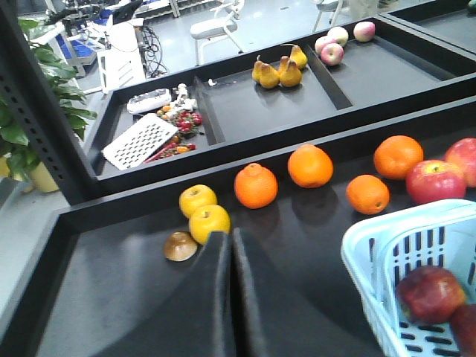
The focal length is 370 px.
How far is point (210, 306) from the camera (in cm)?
7.6
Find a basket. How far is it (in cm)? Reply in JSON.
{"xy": [433, 233], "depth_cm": 51.2}
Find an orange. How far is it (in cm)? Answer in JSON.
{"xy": [399, 152], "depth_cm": 73.2}
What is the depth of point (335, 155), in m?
0.859
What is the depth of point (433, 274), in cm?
49.5
